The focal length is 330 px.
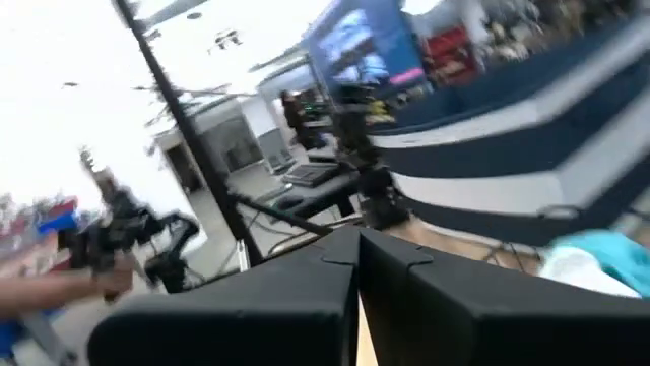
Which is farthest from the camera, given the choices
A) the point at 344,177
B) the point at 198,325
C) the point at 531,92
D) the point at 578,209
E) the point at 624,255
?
the point at 344,177

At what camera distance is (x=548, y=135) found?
369 mm

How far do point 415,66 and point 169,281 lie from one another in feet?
3.17

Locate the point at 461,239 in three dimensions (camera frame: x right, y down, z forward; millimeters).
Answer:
(257, 104, 623)

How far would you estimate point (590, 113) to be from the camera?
0.39m

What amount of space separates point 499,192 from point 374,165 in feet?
1.26

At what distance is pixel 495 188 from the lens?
46.2 cm

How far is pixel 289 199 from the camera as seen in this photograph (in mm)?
1131

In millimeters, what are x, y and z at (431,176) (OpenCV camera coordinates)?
(177, -14, 554)

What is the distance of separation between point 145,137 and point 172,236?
11.584 ft

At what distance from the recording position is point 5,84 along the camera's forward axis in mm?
3167

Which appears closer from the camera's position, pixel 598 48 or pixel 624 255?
pixel 624 255

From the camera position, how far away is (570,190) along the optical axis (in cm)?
39.6

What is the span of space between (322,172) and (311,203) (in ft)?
0.74

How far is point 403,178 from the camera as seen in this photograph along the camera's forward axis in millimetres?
630

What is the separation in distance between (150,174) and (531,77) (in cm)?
425.8

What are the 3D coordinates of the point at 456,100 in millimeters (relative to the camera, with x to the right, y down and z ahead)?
(303, -197, 763)

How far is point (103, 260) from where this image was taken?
0.74m

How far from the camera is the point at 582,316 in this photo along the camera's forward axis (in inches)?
1.64

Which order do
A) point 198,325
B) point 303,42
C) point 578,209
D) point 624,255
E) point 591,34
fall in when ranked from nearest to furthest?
point 198,325 < point 624,255 < point 578,209 < point 591,34 < point 303,42

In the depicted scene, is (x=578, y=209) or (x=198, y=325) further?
(x=578, y=209)

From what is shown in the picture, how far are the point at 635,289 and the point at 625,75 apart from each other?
0.28 meters

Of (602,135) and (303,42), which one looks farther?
(303,42)
